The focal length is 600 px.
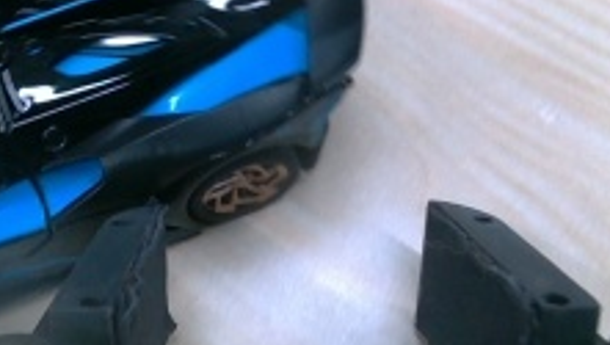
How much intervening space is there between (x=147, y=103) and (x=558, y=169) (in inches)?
3.21

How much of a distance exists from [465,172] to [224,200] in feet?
0.160

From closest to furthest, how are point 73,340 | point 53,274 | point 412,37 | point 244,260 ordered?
point 73,340
point 53,274
point 244,260
point 412,37

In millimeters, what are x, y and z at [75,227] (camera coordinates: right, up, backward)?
(-34, -8, -86)

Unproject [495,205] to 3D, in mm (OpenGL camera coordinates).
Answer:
(37, -7, -121)

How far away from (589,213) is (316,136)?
54 millimetres

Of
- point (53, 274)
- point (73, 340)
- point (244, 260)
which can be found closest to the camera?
point (73, 340)

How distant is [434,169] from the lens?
0.125 m

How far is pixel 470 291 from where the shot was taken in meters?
0.081

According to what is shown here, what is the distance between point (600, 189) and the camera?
123mm

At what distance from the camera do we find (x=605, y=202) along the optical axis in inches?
4.80

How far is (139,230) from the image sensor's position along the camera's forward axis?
0.268 ft

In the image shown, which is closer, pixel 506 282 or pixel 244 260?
pixel 506 282

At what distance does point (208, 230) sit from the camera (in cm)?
11.8

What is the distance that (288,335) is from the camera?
0.108 metres

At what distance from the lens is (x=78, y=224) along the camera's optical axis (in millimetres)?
86

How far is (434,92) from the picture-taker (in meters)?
0.134

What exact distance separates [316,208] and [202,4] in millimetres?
45

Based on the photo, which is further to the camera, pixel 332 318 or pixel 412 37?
pixel 412 37

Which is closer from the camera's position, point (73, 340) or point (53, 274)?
point (73, 340)

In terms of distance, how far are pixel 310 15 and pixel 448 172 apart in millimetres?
42

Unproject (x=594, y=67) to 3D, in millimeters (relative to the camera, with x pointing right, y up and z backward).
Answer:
(62, 22, -137)

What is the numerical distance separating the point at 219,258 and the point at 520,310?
0.200 feet
